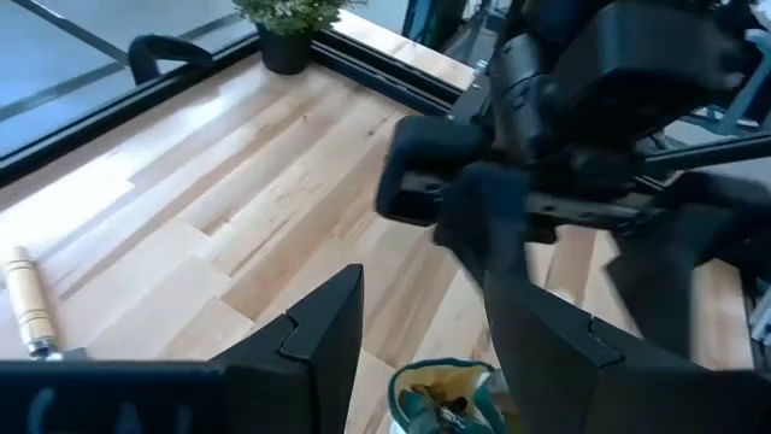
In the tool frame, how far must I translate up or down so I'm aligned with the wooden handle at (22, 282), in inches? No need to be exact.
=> 4in down
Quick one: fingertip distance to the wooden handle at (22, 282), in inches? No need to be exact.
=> Roughly 15in
